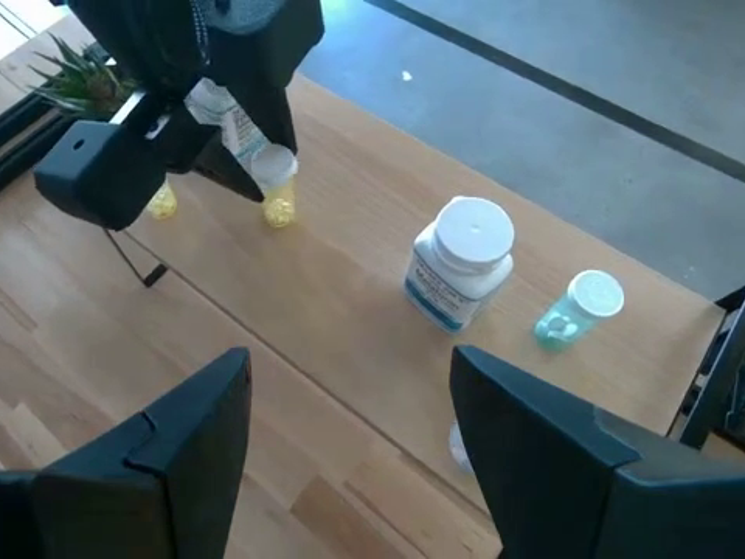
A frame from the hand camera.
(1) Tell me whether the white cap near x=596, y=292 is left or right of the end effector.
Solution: right
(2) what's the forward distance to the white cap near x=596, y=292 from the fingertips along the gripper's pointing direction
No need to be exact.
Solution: 14 centimeters
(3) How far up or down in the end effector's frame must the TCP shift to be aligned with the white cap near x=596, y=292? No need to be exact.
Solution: 4 centimeters down
